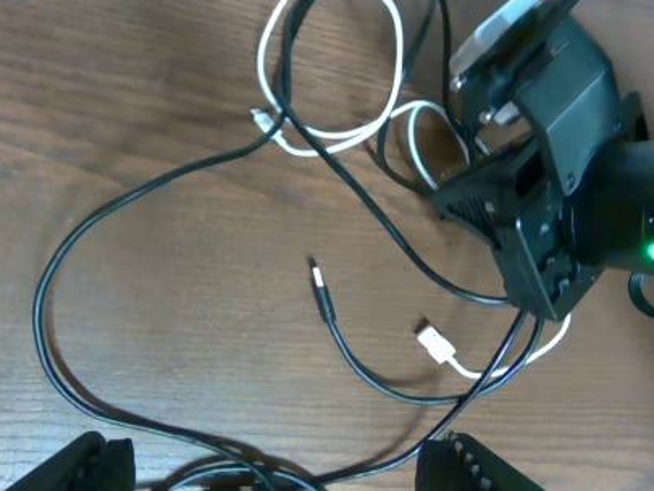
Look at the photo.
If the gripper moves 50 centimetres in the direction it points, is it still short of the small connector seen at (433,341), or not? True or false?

False.

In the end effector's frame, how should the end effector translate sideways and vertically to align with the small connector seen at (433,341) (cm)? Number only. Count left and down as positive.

-10.4, 11.9

